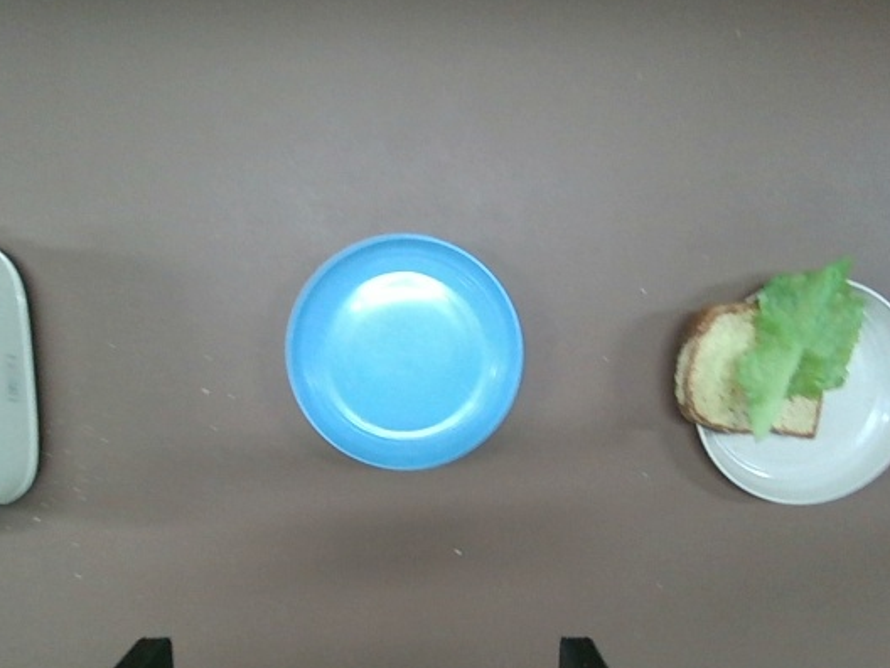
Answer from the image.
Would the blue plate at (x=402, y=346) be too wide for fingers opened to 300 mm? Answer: No
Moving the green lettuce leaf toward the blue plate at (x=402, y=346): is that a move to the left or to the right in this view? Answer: Left
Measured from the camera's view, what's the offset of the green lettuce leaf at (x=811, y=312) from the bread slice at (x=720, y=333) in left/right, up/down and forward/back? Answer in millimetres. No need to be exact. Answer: Right 71 mm, up 16 mm, back 6 mm
